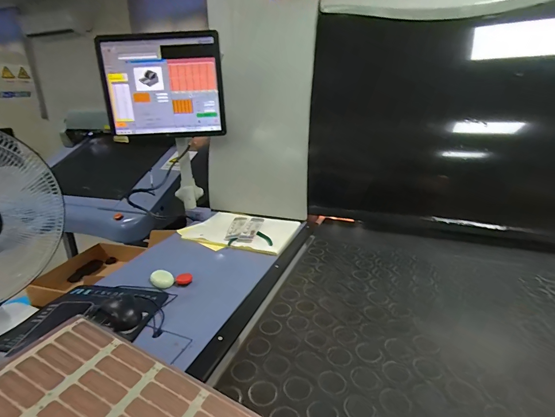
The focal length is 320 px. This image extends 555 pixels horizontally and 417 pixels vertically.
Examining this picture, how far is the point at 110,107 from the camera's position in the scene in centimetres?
107.1

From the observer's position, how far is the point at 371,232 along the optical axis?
3.581 ft

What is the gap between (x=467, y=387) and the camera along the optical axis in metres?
0.478

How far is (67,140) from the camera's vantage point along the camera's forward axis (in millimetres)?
2319

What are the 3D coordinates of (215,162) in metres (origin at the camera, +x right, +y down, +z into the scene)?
(-0.241, -0.177, 1.239)

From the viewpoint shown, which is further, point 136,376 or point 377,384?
point 377,384

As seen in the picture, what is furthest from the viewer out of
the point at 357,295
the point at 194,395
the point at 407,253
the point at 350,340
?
the point at 407,253

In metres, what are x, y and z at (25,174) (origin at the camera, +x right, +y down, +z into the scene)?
(-0.870, -0.119, 1.085)

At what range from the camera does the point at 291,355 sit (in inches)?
21.48

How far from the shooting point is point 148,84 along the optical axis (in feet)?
3.488

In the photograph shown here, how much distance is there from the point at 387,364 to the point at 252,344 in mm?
227

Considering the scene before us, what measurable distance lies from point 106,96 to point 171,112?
0.213m

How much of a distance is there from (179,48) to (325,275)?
0.827 metres

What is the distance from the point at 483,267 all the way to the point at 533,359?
345 mm

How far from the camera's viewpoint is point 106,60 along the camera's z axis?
1042mm

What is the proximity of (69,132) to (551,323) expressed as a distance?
264.7 cm

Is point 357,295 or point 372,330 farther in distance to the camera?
point 357,295

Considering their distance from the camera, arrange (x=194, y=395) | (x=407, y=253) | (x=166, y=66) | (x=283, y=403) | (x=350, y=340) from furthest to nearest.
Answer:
1. (x=166, y=66)
2. (x=407, y=253)
3. (x=350, y=340)
4. (x=283, y=403)
5. (x=194, y=395)

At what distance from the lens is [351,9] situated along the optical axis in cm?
127.4

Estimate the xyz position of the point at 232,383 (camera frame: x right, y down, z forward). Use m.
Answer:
(-0.069, 0.266, 0.493)

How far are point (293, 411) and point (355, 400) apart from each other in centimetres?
9.0

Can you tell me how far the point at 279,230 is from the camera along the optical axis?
1.051 meters

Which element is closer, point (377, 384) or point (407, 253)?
point (377, 384)
